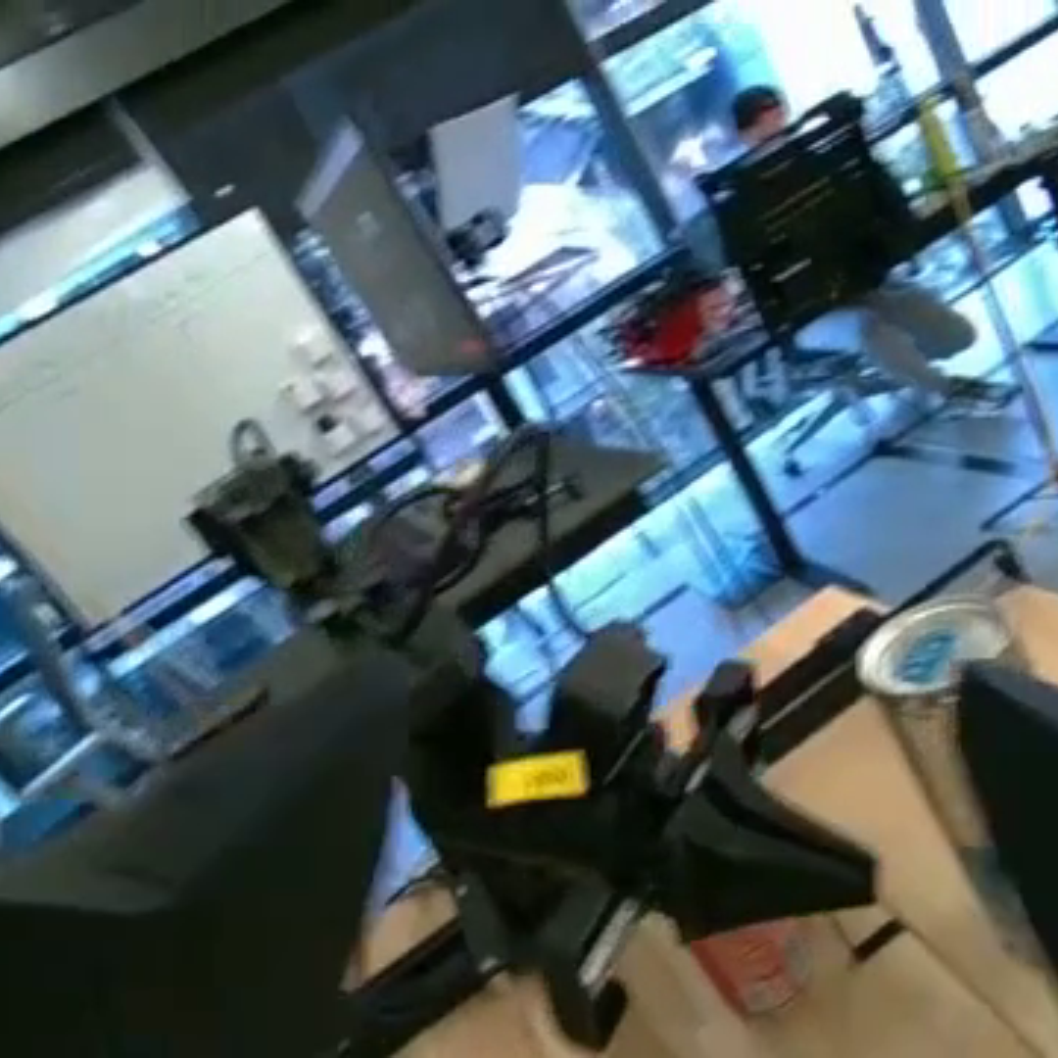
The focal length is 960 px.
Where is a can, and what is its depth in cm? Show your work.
Location: (756, 959)
Opposite edges: (714, 981), (808, 955)
Span in the image = sqrt((808 - 714)^2 + (981 - 955)^2) = 98 px
Real span ≈ 5.8 cm
Distance from the camera = focal length * real span / span in the image = 960 * 5.8 / 98 = 56.8 cm
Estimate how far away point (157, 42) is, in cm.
298.0
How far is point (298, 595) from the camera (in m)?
0.53
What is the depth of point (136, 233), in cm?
311.6
